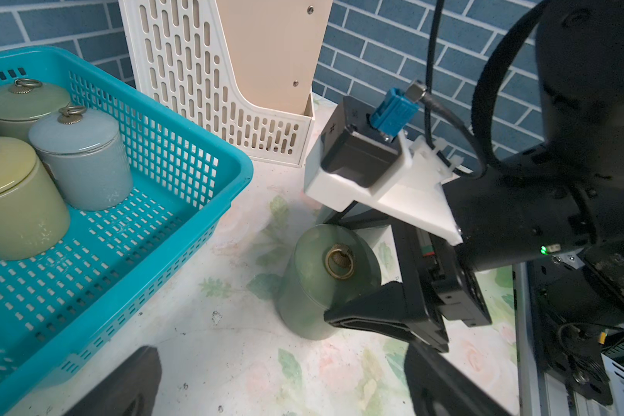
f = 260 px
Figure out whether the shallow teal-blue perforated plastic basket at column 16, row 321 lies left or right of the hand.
Left

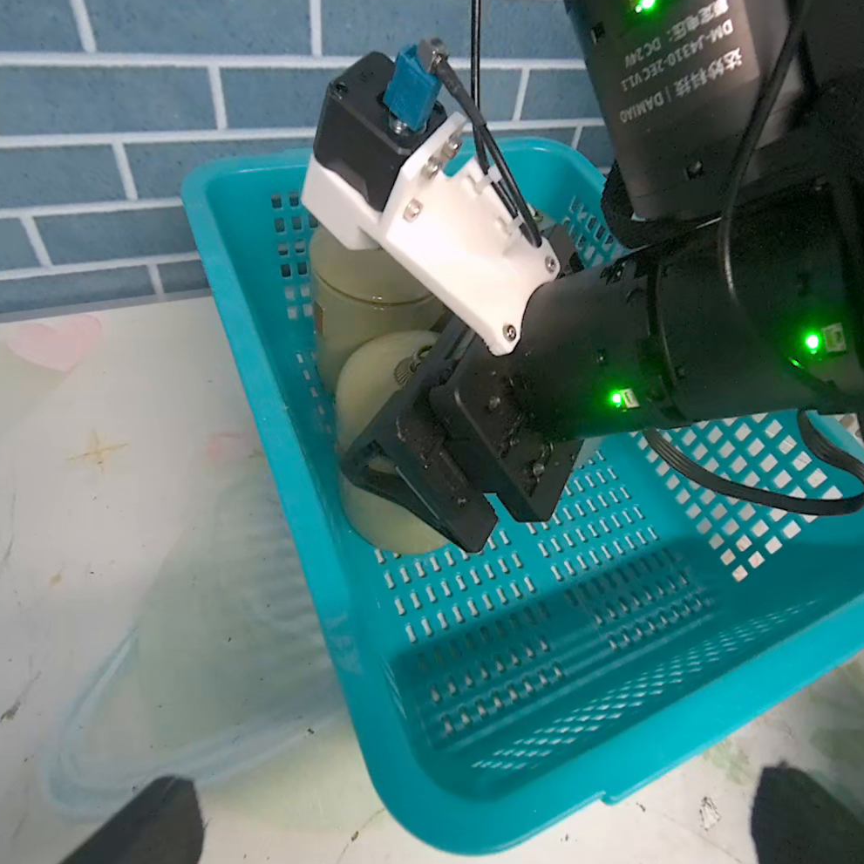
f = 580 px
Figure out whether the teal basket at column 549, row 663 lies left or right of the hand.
Right

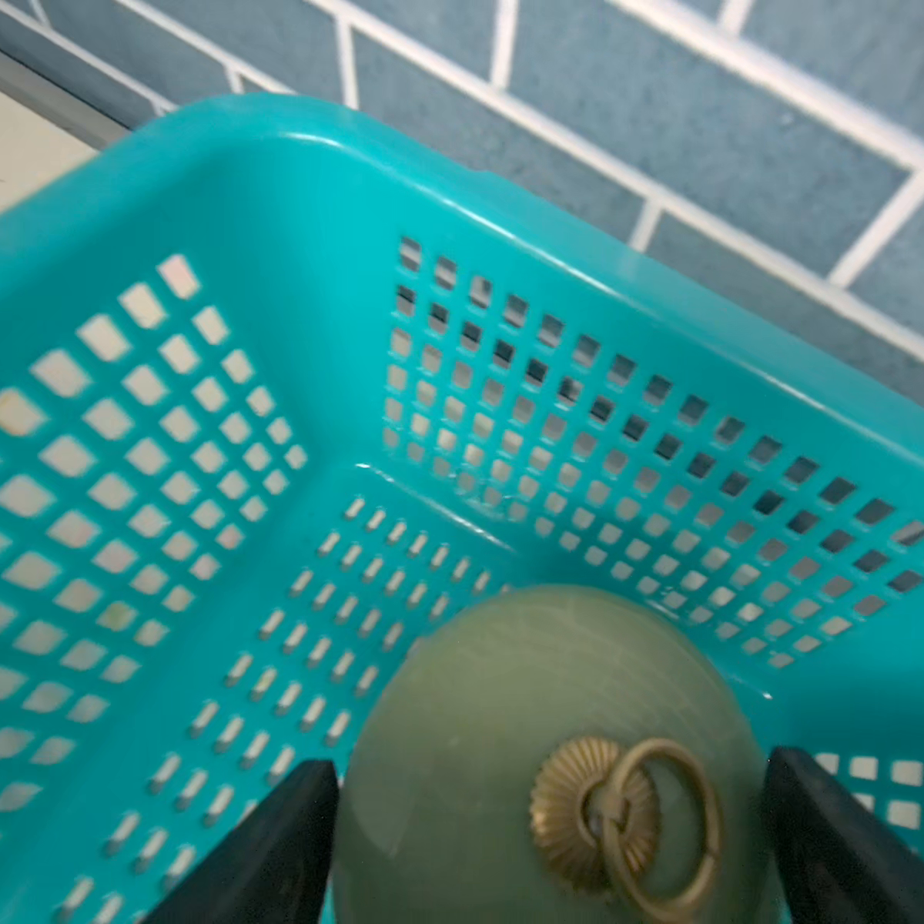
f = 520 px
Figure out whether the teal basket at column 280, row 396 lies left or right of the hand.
Left

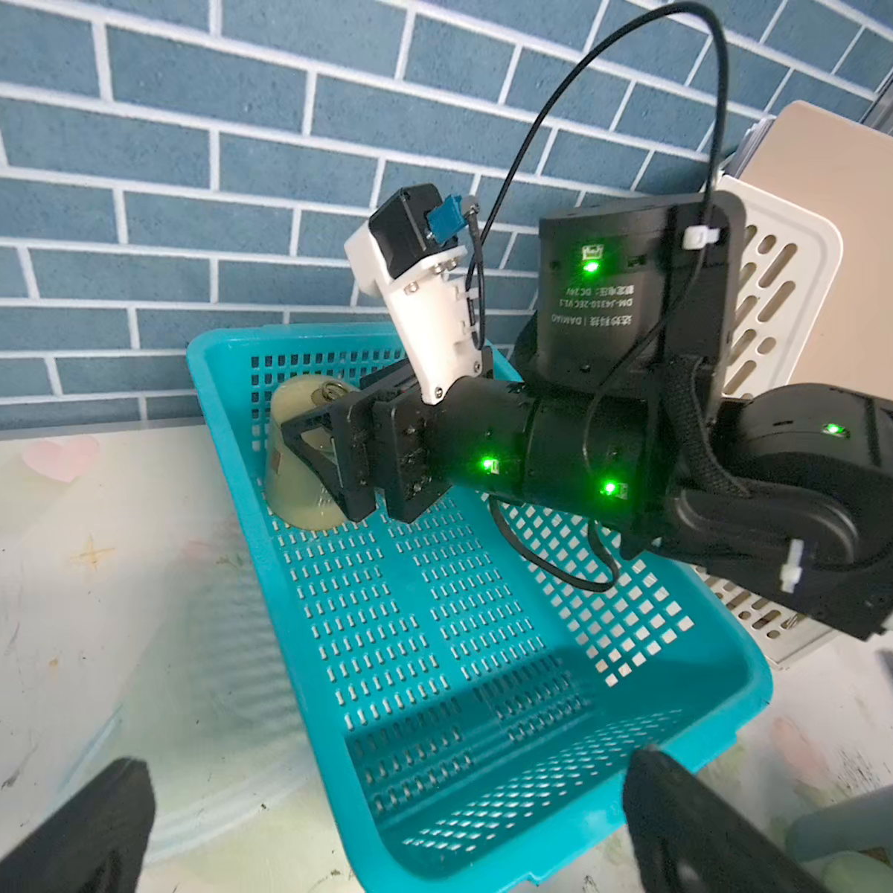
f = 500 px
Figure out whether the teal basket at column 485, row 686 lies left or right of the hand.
Right

